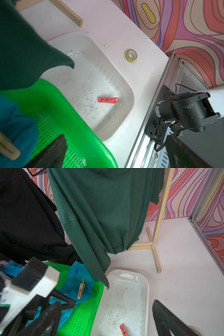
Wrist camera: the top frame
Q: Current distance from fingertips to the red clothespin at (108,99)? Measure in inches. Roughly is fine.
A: Estimated at 8 in.
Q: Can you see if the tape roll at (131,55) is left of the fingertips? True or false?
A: false
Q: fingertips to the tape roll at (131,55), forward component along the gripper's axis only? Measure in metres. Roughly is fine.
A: About 0.33 m along the axis.
